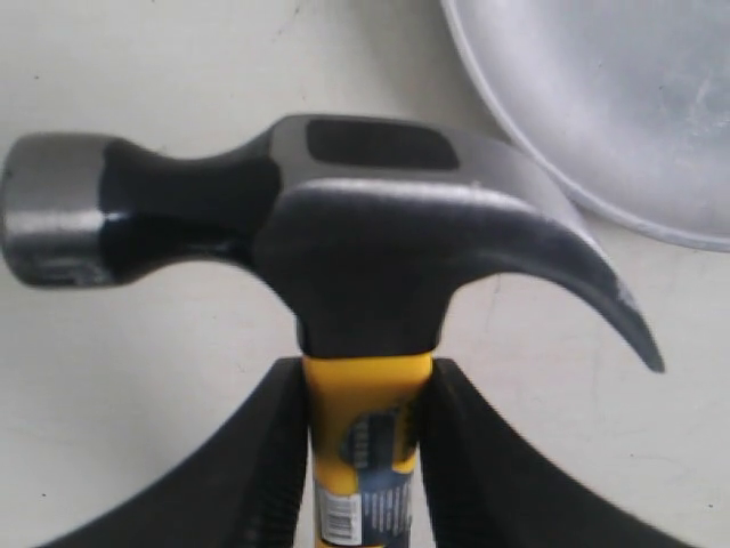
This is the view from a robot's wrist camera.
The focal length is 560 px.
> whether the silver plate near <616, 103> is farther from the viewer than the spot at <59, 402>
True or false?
False.
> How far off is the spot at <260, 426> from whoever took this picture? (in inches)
3.4 inches.
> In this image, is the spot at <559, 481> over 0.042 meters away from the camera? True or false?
True.
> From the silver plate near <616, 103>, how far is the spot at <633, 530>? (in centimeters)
12.8 centimeters.
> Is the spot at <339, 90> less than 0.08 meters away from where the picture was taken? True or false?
False.
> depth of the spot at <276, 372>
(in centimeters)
10.6 centimeters.
